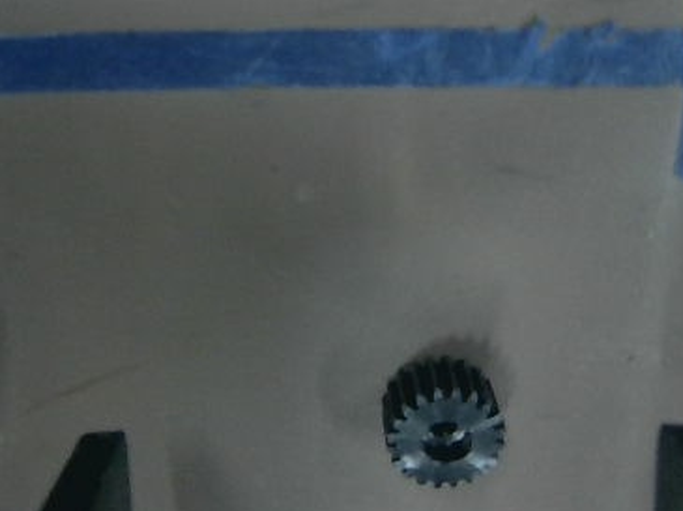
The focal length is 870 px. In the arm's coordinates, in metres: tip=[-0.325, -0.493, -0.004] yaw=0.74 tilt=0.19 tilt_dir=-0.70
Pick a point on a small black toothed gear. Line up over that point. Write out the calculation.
Small black toothed gear: at (446, 423)
Going straight down, the gripper lands at: (386, 447)
Offset right in the picture ≈ 0.011 m
Offset up in the picture ≈ 0.005 m
Picture right, in the arm's axes = (cos(yaw), sin(yaw)) = (cos(0.74), sin(0.74)) = (0.738, 0.674)
Picture up, in the arm's axes = (-sin(yaw), cos(yaw)) = (-0.674, 0.738)
Move = offset right · picture right + offset up · picture up = 0.011 · (0.738, 0.674) + 0.005 · (-0.674, 0.738) = (0.005, 0.011) m
Target = tip + move = (-0.325, -0.493) + (0.005, 0.011) = (-0.320, -0.482) m
Length of the move = √(0.005² + 0.011²) = 0.012 m
Lined up to begin with (within 0.02 m)? 0.012 < 0.02, so yes
